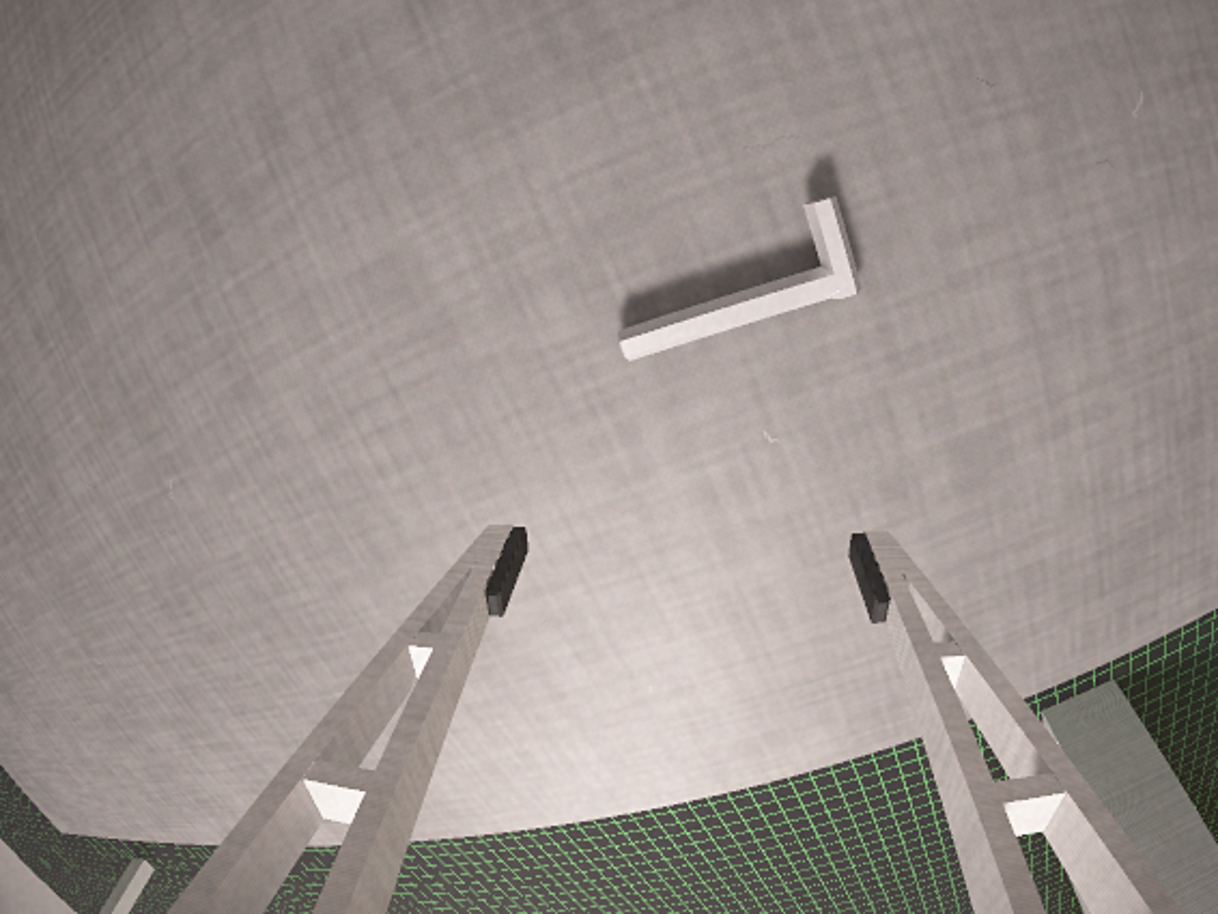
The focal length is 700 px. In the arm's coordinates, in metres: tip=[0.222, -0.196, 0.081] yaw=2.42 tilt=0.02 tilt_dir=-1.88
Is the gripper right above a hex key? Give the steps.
Hex key: pixel (762, 297)
Spot straight below the gripper: (695, 339)
Error right in the image ≈ 0.019 m
Error up in the image ≈ 0.015 m
Image right, in the arm's axes = (cos(yaw), sin(yaw)) = (cos(2.42), sin(2.42)) = (-0.751, 0.661)
Image up, in the arm's axes = (-sin(yaw), cos(yaw)) = (-0.661, -0.751)
Move = error right × image right + error up × image up = 0.019 × (-0.751, 0.661) + 0.015 × (-0.661, -0.751) = (-0.024, 0.001) m
New position = tip + move = (0.222, -0.196) + (-0.024, 0.001) = (0.198, -0.195) m
Length of the move = √((-0.024)² + 0.001²) = 0.024 m
Lined up (within 0.02 m)? 0.024 ≥ 0.02, so no
